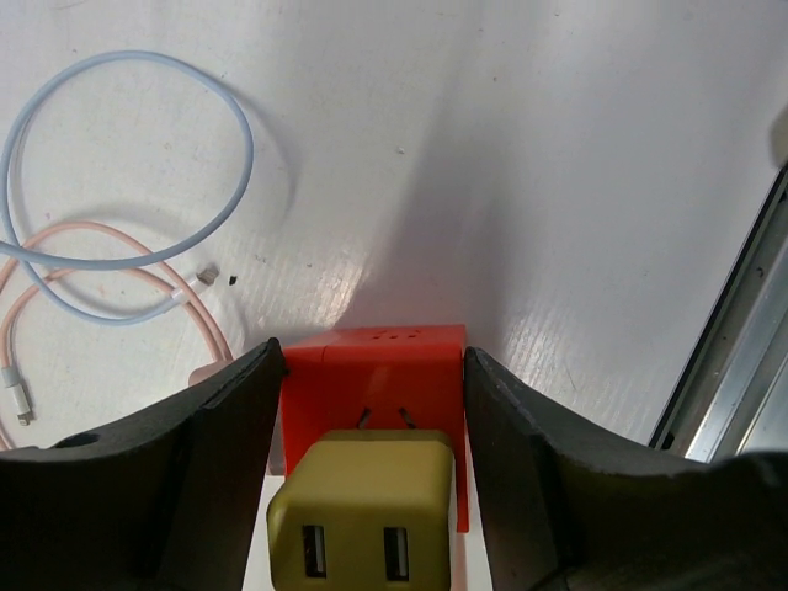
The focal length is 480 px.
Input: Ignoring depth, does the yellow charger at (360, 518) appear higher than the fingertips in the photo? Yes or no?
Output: No
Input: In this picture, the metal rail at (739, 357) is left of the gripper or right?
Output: Right
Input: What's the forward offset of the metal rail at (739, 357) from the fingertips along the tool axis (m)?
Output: 0.022 metres
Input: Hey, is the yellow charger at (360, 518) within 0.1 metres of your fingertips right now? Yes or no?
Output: Yes
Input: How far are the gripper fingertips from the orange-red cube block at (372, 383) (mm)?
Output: 14 millimetres
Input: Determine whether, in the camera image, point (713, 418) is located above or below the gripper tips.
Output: Below
